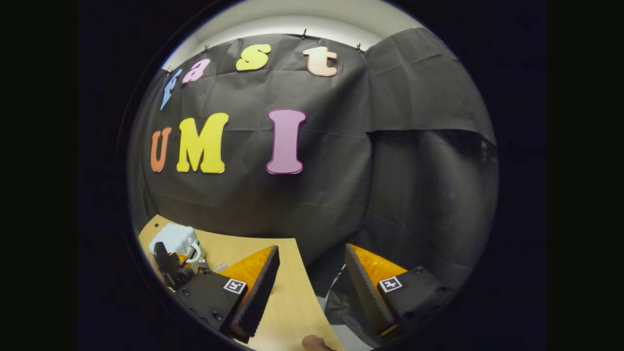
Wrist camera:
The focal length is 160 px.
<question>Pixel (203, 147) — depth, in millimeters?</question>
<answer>643 millimeters</answer>
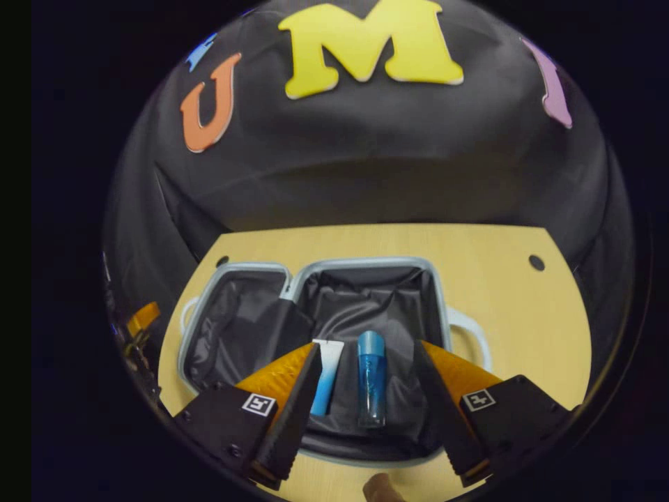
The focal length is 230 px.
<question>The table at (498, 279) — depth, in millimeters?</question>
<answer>368 millimeters</answer>
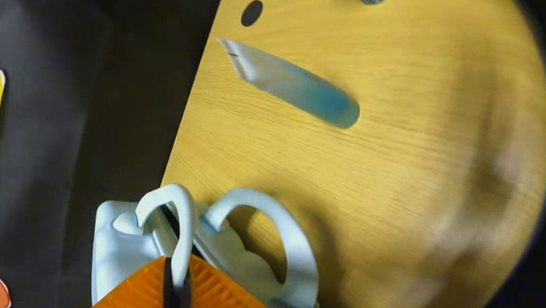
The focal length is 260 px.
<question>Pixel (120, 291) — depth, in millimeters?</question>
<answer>84 millimeters</answer>
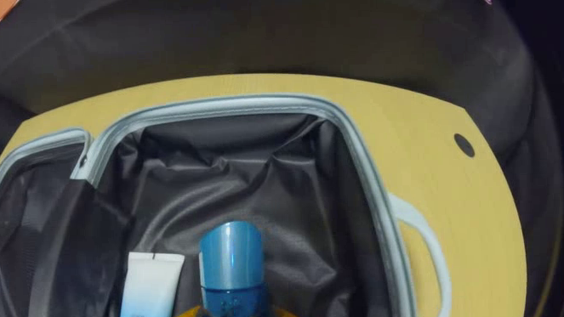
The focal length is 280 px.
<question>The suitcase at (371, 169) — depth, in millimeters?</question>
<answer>216 millimeters</answer>
